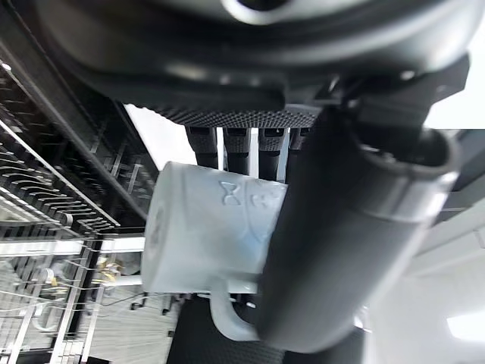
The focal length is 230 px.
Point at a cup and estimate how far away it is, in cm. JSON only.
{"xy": [209, 236], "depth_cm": 9.7}
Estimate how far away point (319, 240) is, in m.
0.052
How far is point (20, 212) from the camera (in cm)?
53.2
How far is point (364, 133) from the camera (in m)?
0.049
